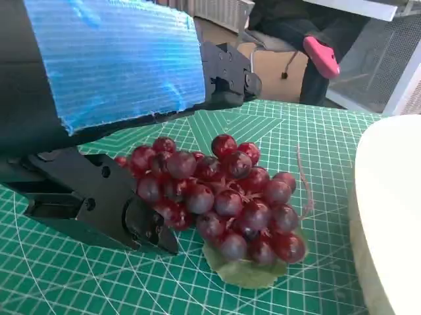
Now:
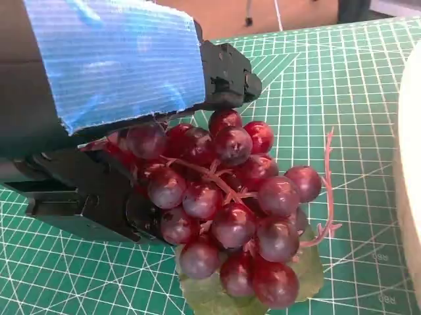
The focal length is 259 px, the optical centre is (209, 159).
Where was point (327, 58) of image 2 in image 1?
[303, 127]
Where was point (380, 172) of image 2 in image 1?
[337, 211]
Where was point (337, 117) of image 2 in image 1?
[309, 169]
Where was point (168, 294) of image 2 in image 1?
[178, 282]
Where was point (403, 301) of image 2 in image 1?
[349, 295]
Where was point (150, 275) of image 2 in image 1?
[162, 266]
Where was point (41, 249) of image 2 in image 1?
[57, 237]
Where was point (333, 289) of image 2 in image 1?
[304, 285]
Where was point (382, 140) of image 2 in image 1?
[339, 190]
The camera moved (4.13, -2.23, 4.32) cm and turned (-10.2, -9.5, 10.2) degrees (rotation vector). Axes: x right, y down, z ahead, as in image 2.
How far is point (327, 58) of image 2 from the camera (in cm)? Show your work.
Same point in image 1: (303, 127)
Lens distortion: small
Without the rotation = (303, 127) rotated by (10.2, 9.5, -10.2) degrees = (348, 51)
Disparity in x = 348 − 327 = 21 px
Pixels from centre = 348 − 209 = 139 px
Depth = (focal length × move right − pixels from centre × move ahead) ÷ disparity = (259 × 4.13 − 139 × 4.32) ÷ 21 = (1069.67 − 600.48) ÷ 21 = 469.19 ÷ 21 = 22.3 cm
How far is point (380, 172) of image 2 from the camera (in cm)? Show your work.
Same point in image 1: (337, 211)
Lens distortion: small
Without the rotation = (337, 211) rotated by (10.2, 9.5, -10.2) degrees = (397, 138)
Disparity in y = 138 − 172 = -34 px
Pixels from centre = 138 − 159 = -21 px
Depth = (focal length × move down − pixels from centre × move ahead) ÷ disparity = (259 × (-2.23) − (-21) × 4.32) ÷ (-34) = (-577.57 − (-90.72)) ÷ (-34) = -486.85 ÷ (-34) = 14.3 cm
